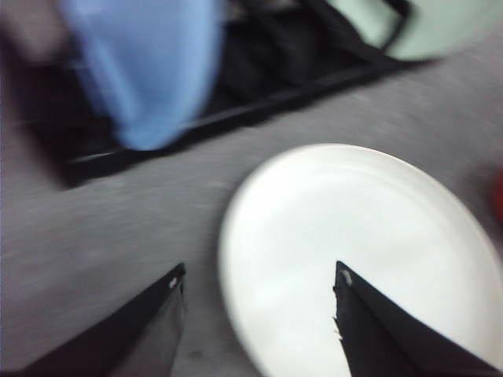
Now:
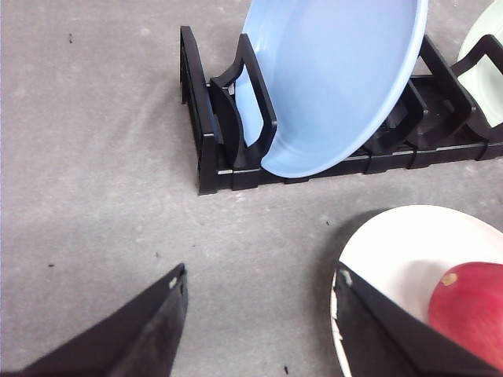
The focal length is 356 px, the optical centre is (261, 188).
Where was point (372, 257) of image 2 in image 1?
[268, 214]
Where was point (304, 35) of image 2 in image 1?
out of view
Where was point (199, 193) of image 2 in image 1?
[65, 189]
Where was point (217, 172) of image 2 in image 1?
[72, 161]
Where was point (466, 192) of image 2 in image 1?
[363, 123]
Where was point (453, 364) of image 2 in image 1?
on the gripper
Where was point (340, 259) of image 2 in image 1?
[229, 226]
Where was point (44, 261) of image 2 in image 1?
out of view
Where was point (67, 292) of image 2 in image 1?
out of view
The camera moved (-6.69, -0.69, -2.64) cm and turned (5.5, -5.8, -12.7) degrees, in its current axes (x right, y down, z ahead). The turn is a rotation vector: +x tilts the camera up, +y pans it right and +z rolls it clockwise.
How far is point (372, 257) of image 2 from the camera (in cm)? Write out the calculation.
In image 1: (268, 214)
Lens distortion: small
Without the rotation = (268, 214) rotated by (-5.5, 5.8, 12.7) degrees = (294, 254)
Shift in x = 294 - 372 = -78 px
Pixels from centre = 294 - 261 = 33 px
Depth = (focal length * move right - pixels from centre * move ahead) / shift = (356 * (-6.69) - 33 * (-2.64)) / (-78) = (-2381.64 - (-87.12)) / (-78) = -2294.52 / (-78) = 29.4 cm
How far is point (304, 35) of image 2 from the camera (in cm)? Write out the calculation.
In image 1: out of view, so can't triangulate
Estimated depth ~ 30.8 cm
